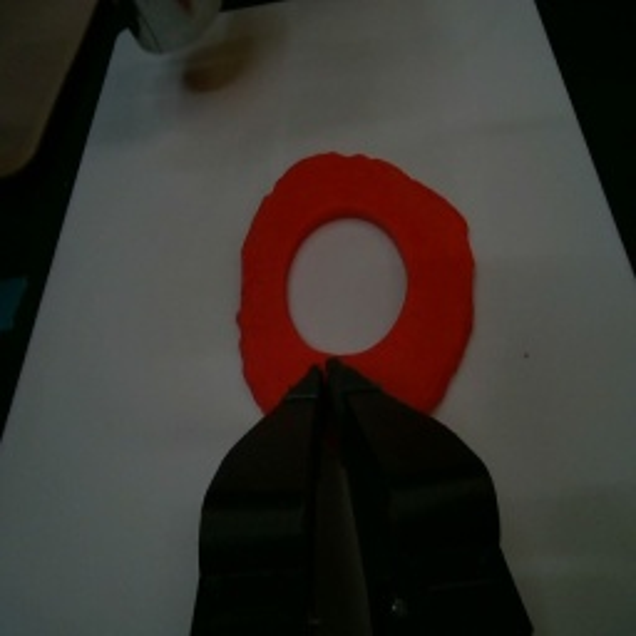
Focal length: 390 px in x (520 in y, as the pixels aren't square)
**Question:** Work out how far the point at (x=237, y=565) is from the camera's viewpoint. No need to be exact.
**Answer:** 0.07 m.

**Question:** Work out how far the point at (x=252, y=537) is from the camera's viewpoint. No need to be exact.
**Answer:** 0.07 m.

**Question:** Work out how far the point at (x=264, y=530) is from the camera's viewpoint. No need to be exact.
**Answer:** 0.07 m.

